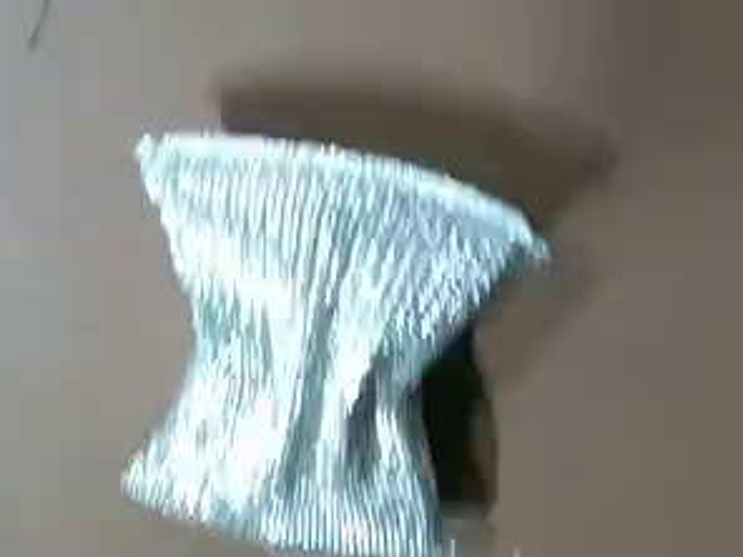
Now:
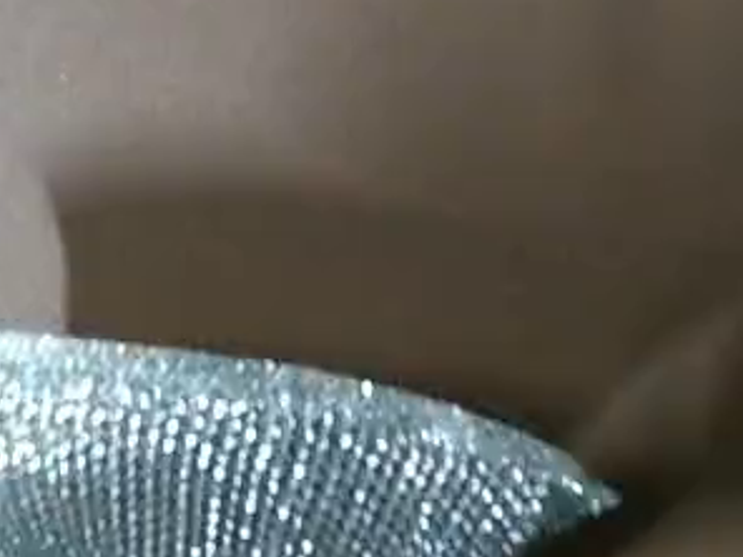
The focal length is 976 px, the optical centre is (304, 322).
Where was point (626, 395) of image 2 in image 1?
[551, 224]
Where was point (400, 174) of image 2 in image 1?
[428, 88]
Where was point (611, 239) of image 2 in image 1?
[542, 128]
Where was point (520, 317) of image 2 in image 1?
[492, 175]
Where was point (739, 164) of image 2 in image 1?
[609, 85]
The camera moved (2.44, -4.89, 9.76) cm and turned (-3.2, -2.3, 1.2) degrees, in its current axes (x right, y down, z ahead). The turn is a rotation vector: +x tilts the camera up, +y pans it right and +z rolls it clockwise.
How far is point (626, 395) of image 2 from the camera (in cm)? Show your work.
In image 1: (551, 224)
Lens distortion: small
Without the rotation = (551, 224) rotated by (3.2, 2.3, -1.2) degrees = (592, 161)
Parallax in y = 161 - 395 = -234 px
Pixels from centre = 161 - 322 = -161 px
Depth = (focal length · move down - pixels from centre · move ahead) / parallax = (976 · (-4.89) - (-161) · 9.76) / (-234) = (-4772.64 - (-1571.36)) / (-234) = -3201.28 / (-234) = 13.7 cm
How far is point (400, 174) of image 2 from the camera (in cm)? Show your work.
In image 1: (428, 88)
Lens distortion: small
Without the rotation = (428, 88) rotated by (3.2, 2.3, -1.2) degrees = (465, 25)
Parallax in y = 25 - 174 = -149 px
Pixels from centre = 25 - 322 = -297 px
Depth = (focal length · move down - pixels from centre · move ahead) / parallax = (976 · (-4.89) - (-297) · 9.76) / (-149) = (-4772.64 - (-2898.72)) / (-149) = -1873.92 / (-149) = 12.6 cm
